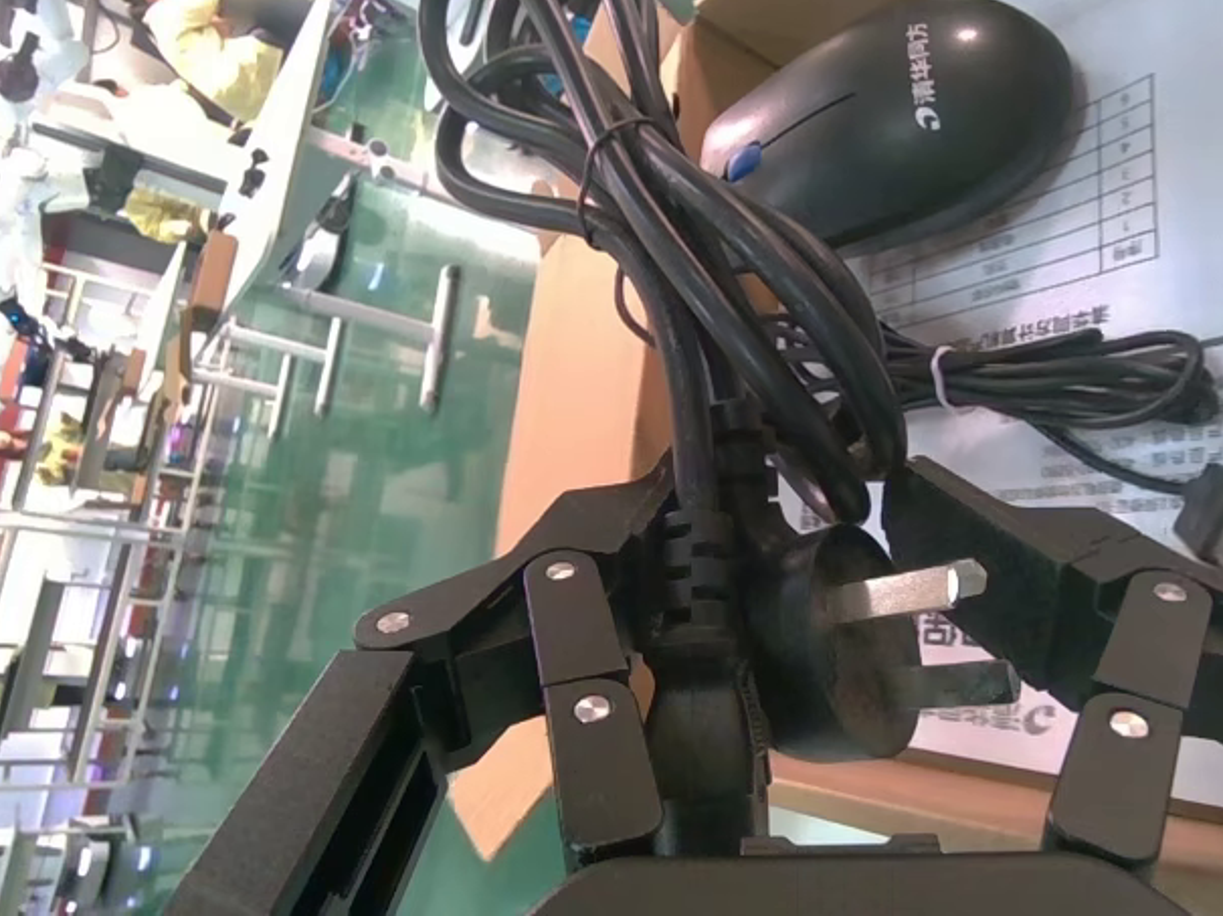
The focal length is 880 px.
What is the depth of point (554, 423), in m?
0.390
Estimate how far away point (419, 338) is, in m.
2.879
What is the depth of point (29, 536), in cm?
375.8
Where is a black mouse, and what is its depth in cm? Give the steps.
Location: (892, 136)
Edges: (841, 34), (951, 225)
Span in pixels = sqrt((951 - 841)**2 + (225 - 34)**2) = 220 px
True span ~ 5.7 cm
Depth = focal length * true span / span in pixels = 880 * 5.7 / 220 = 22.8 cm
